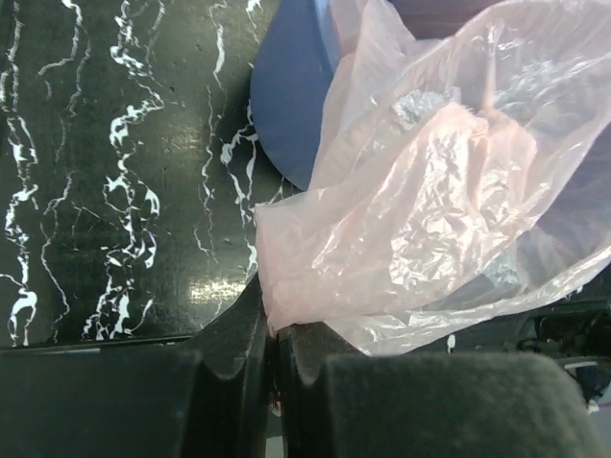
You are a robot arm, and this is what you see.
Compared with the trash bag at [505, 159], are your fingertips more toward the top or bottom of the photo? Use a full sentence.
The fingertips are closer to the bottom edge than the trash bag at [505, 159].
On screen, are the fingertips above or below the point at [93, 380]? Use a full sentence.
In the photo, the fingertips are above the point at [93, 380].
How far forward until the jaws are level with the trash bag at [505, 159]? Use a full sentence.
Measured along the approach axis, the fingertips are short of the trash bag at [505, 159] by 2.2 cm.
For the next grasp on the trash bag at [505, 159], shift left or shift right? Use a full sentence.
With the gripper as reference, the trash bag at [505, 159] sits to the right.
